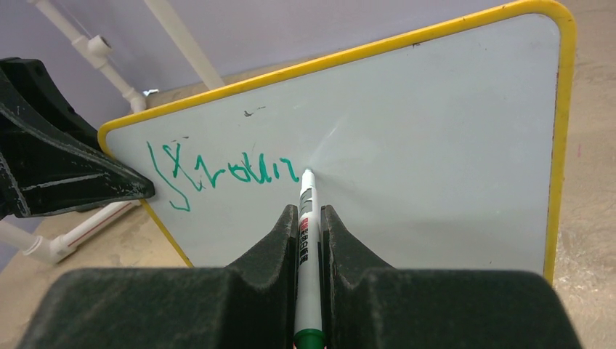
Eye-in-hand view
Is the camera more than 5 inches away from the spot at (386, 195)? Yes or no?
yes
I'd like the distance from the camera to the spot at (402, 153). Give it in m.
That's 0.181 metres.
